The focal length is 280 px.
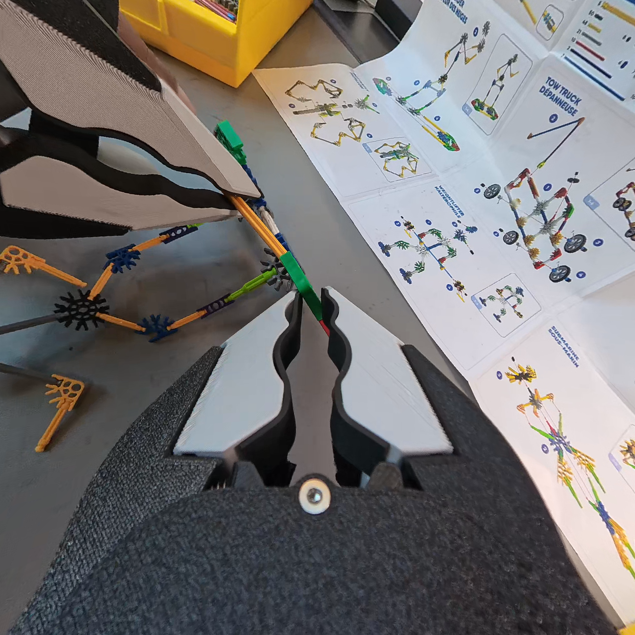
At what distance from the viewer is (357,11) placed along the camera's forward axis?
428 millimetres

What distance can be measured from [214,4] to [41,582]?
497 millimetres

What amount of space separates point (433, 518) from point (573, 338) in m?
0.320

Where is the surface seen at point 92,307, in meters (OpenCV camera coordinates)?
(-0.126, -0.005, 0.153)

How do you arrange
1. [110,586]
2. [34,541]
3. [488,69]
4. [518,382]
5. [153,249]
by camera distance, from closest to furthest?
1. [110,586]
2. [34,541]
3. [153,249]
4. [518,382]
5. [488,69]

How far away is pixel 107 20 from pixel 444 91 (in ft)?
1.196

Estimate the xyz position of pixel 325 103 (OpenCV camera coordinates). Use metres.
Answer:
(0.009, -0.236, 0.310)

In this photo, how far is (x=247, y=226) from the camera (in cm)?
21.9

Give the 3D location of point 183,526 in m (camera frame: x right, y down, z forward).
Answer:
(-0.023, 0.036, 0.047)

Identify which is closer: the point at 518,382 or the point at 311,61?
the point at 518,382

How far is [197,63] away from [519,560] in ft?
1.258

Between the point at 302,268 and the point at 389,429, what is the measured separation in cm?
15.9

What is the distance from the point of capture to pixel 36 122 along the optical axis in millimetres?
107

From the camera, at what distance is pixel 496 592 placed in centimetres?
4.1

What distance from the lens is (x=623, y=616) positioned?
7.07 inches

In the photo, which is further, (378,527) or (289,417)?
(289,417)

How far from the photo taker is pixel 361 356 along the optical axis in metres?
0.091

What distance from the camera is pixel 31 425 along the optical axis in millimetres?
135

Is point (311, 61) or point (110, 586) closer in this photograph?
point (110, 586)

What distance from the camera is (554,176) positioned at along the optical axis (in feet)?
0.893

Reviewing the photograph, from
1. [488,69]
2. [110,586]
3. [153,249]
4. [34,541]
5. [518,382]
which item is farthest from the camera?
[488,69]

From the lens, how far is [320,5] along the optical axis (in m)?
0.401

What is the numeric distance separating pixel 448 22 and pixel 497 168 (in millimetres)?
174
